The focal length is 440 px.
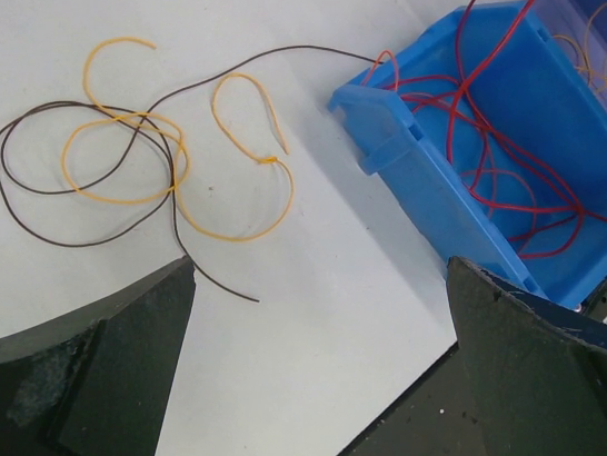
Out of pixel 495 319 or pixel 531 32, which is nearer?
pixel 495 319

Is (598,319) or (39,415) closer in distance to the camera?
(39,415)

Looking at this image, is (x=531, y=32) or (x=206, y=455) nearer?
(x=531, y=32)

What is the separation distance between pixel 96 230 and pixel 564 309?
34.8 centimetres

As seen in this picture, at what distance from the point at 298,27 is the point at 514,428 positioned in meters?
0.395

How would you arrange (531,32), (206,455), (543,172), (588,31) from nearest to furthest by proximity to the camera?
(531,32) < (206,455) < (543,172) < (588,31)

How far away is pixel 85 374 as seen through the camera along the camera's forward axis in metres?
0.084

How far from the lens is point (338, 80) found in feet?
1.348

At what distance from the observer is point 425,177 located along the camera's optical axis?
1.083ft

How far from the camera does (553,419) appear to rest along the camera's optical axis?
0.081m

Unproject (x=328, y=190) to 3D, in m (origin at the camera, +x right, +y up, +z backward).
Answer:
(0.023, 0.034, -0.398)

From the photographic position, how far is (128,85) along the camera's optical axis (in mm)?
375

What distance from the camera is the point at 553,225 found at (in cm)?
41.1

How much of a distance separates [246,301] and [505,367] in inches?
11.42

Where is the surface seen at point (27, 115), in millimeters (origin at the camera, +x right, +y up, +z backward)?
(-224, 92, -358)

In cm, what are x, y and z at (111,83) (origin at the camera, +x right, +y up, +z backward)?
(-16.3, 12.3, -37.3)

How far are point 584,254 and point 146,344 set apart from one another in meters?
0.346

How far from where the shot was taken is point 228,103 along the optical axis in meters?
0.389

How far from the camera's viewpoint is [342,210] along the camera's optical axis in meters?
0.398

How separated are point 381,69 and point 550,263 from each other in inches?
8.57

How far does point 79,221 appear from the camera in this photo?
357 mm

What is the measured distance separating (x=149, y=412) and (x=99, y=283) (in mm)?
270

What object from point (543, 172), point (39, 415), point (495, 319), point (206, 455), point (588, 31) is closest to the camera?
point (39, 415)
